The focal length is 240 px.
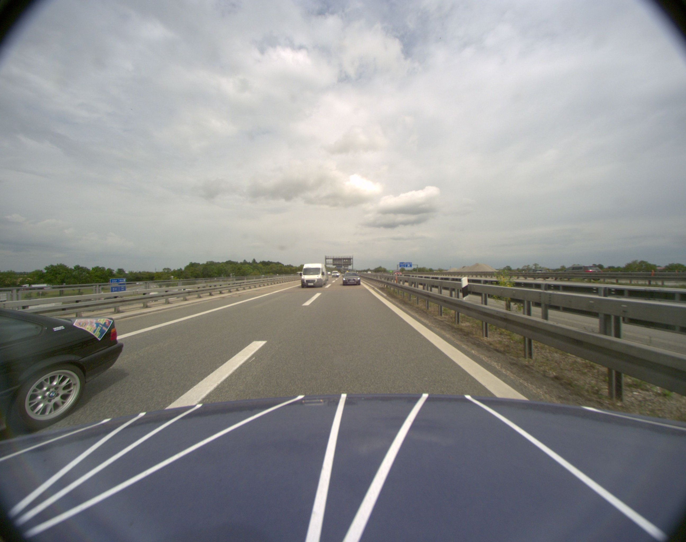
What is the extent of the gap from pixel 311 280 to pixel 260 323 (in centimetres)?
1490

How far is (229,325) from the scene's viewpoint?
781 cm

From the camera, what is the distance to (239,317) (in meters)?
9.29

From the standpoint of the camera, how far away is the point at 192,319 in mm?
8925

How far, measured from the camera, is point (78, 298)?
9030 millimetres

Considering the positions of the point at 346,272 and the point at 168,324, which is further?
the point at 346,272

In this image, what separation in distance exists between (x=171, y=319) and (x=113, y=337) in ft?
21.9

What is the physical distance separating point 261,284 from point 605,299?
24.4 meters

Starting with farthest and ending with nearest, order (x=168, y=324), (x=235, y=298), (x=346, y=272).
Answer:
1. (x=346, y=272)
2. (x=235, y=298)
3. (x=168, y=324)

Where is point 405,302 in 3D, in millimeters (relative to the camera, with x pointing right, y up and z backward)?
(2879, -1345, -11283)

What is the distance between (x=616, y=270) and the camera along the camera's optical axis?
74.9ft

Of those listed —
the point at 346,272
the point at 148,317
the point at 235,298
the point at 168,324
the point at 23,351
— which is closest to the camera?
the point at 23,351

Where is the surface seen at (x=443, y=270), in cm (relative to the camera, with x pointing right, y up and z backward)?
(2147, 61, -5210)

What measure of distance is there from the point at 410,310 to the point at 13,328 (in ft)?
29.9

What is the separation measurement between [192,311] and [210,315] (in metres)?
2.02

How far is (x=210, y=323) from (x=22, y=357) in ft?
19.1

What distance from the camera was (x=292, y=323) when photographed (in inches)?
313

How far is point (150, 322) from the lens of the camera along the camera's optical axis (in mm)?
8643

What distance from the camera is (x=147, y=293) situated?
35.7ft

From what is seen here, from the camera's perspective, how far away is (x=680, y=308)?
353cm

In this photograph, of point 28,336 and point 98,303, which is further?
point 98,303

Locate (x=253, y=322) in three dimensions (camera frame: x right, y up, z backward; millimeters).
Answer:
(-3085, -1649, -8149)
